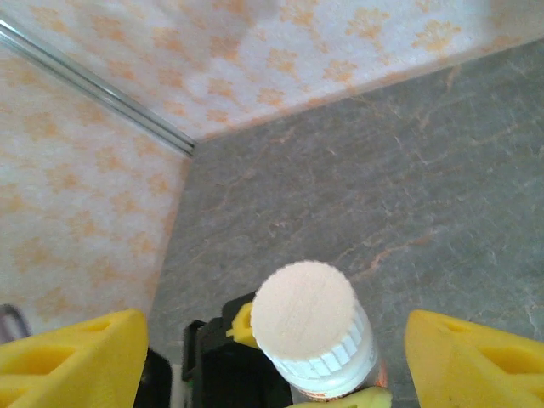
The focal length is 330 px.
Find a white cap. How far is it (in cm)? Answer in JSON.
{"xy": [310, 326], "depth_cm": 11.7}
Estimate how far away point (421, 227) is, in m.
0.399
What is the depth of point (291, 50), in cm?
51.2
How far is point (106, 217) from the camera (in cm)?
65.9
